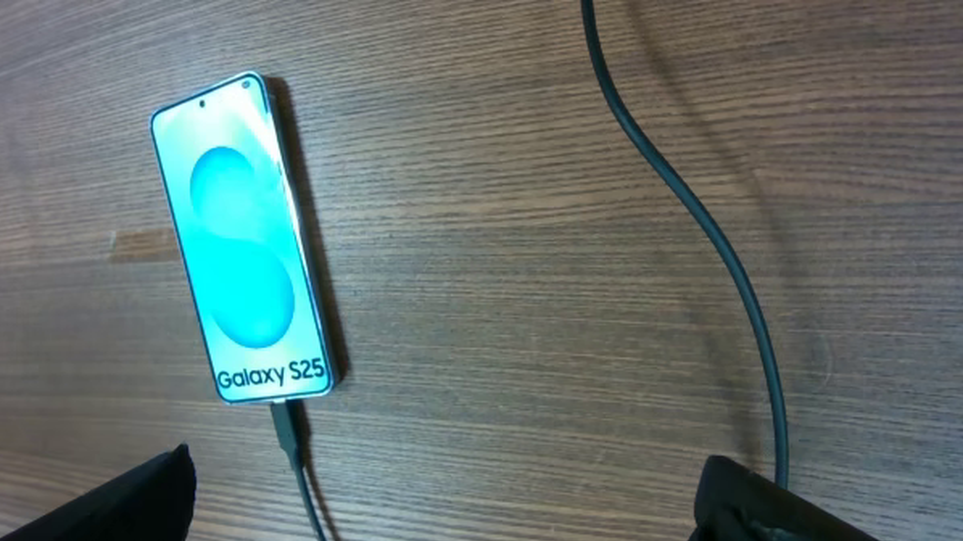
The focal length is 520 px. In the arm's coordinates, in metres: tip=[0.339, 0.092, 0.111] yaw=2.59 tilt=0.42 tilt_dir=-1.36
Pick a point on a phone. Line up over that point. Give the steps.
Phone: at (216, 134)
Where the gripper would land: (536, 337)
Error right in the image: about -0.146 m
Error up in the image: about 0.085 m
Image right, in the arm's axes = (cos(yaw), sin(yaw)) = (cos(2.59), sin(2.59)) = (-0.852, 0.524)
Image up, in the arm's axes = (-sin(yaw), cos(yaw)) = (-0.524, -0.852)
Move = error right * image right + error up * image up = -0.146 * (-0.852, 0.524) + 0.085 * (-0.524, -0.852) = (0.080, -0.149) m
Goal = tip + move = (0.339, 0.092) + (0.080, -0.149) = (0.419, -0.057) m
Length of the move = sqrt(0.080^2 + (-0.149)^2) = 0.169 m
Already lined up (within 0.02 m)? 0.169 >= 0.02, so no
